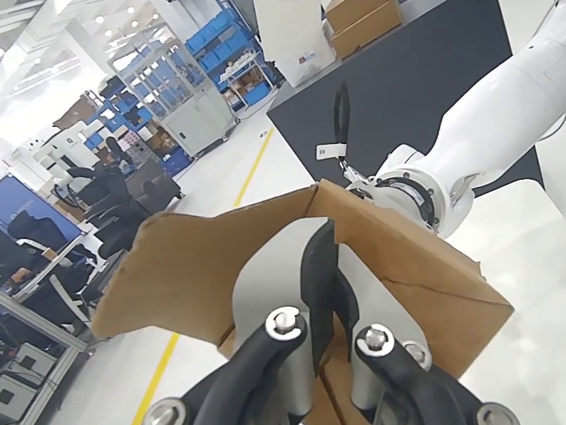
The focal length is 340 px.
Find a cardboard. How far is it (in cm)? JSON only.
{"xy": [378, 22], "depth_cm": 97.0}
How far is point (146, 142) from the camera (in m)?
6.142
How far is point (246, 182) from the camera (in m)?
3.703
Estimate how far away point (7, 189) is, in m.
5.895
